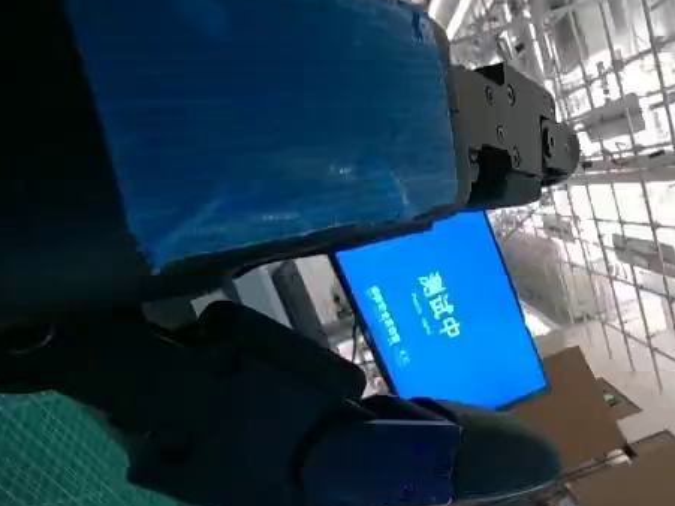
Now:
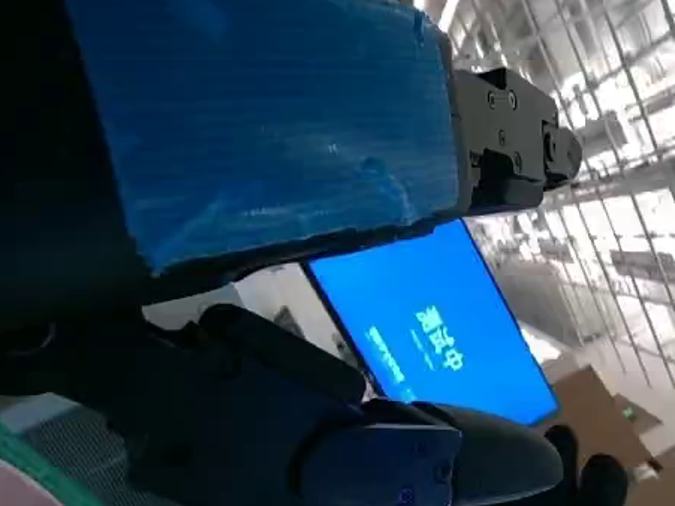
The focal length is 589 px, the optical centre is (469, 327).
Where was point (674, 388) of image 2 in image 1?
[657, 378]
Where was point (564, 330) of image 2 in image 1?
[557, 308]
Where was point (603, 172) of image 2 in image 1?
[617, 155]
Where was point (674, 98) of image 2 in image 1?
out of view
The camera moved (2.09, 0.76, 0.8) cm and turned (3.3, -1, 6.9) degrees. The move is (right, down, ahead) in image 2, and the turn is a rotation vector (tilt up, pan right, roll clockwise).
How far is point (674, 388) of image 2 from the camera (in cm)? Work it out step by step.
Same point in image 1: (657, 378)
Lens distortion: small
Corrected for the turn = (657, 378) rotated by (-3.3, 1, -6.9) degrees = (676, 389)
Disparity in x = 676 - 674 = 2 px, too small to triangulate
Estimated depth ≈ 479.1 cm
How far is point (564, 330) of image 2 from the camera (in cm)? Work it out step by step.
Same point in image 1: (557, 308)
Lens distortion: small
Corrected for the turn = (557, 308) rotated by (-3.3, 1, -6.9) degrees = (567, 331)
Disparity in x = 567 - 564 = 3 px, too small to triangulate
Estimated depth ≈ 572.6 cm
